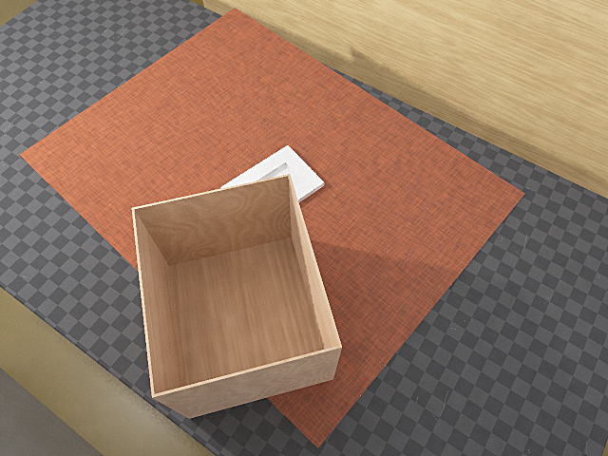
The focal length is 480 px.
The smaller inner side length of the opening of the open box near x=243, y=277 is 16.5 cm.
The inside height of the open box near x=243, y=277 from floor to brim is 14.6 cm.
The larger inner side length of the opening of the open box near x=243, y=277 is 19.0 cm.
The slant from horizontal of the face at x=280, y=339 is 0°.
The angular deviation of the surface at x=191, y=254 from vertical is 0°.
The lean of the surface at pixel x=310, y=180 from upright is 90°.
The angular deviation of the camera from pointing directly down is 28°.
